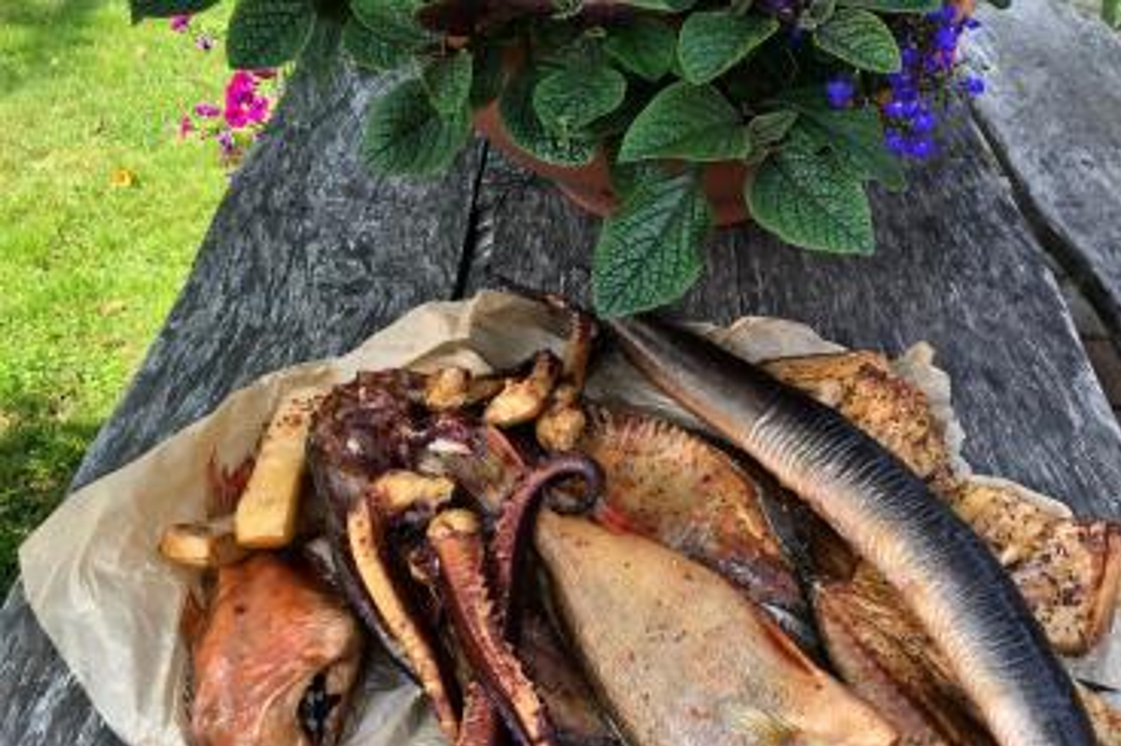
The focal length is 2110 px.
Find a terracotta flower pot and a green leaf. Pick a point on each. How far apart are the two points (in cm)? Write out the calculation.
Terracotta flower pot: at (601, 184), depth ≈ 151.9 cm
Green leaf: at (653, 248), depth ≈ 130.6 cm
Gap in the image plane ≈ 8.0 cm
Depth gap = 151.9 - 130.6 = 21.3 cm
Straight-line distance = √(gap in the image plane² + depth gap²) = √(8.0² + 21.3²) = 22.8 cm
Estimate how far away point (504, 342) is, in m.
1.438
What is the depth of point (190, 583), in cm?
126.5
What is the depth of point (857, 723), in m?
1.139
